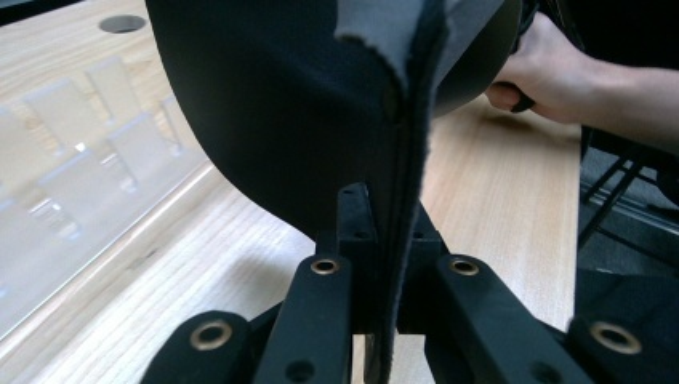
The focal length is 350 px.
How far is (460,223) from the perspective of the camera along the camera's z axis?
296mm

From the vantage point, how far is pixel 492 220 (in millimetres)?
300

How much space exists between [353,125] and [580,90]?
0.281 m

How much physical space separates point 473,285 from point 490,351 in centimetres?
1.8

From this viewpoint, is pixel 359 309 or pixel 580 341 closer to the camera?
pixel 580 341

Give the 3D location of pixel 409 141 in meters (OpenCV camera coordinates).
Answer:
(0.012, -0.009, 0.062)

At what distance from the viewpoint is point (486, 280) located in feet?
0.231

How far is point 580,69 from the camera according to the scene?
0.309 meters

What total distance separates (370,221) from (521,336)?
0.145 ft

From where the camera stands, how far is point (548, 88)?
1.025 feet

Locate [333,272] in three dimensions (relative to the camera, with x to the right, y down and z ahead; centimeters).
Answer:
(-0.1, 1.7, 7.2)

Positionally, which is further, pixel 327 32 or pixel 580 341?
pixel 327 32

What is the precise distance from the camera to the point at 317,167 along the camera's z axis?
16.7 cm

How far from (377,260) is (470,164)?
292 mm

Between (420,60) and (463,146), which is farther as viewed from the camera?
(463,146)

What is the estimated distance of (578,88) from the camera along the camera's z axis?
31.1 centimetres

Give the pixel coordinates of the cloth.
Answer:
(321, 120)

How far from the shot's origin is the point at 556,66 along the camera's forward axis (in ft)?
0.999
